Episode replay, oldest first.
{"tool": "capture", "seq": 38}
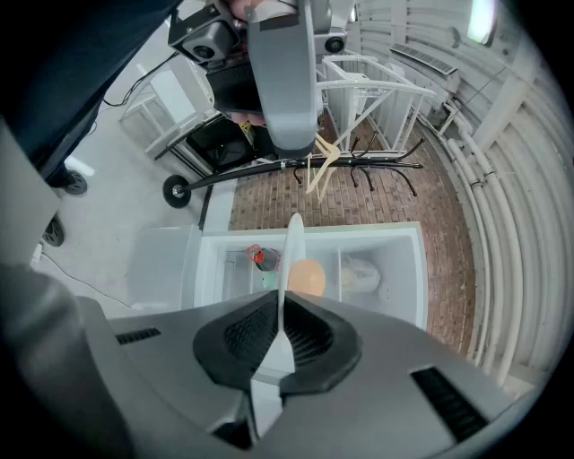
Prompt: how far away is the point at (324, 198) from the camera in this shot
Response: 1106 millimetres

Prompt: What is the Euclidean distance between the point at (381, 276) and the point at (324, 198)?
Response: 755 millimetres

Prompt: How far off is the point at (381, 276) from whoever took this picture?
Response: 519 millimetres

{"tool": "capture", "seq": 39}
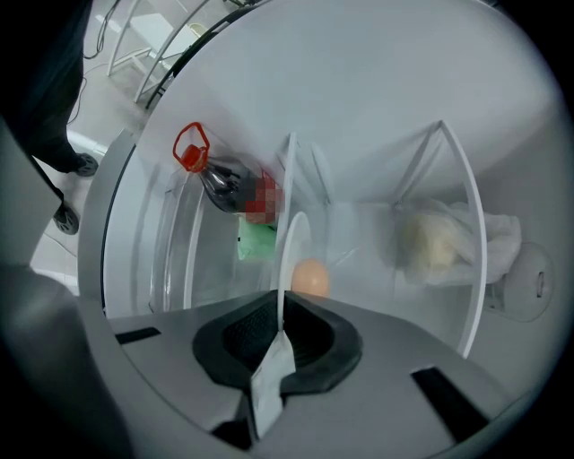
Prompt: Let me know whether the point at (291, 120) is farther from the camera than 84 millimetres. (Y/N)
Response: Y

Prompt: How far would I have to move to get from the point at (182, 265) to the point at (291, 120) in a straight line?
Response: 281 millimetres

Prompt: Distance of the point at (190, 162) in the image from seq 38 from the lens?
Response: 906 millimetres

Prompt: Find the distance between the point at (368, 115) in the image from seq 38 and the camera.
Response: 1267 millimetres

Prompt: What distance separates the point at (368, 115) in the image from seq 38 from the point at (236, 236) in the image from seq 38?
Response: 2038 millimetres

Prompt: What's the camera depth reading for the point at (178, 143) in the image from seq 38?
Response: 728 millimetres

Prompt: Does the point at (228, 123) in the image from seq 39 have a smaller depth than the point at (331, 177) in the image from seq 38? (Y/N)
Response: Y

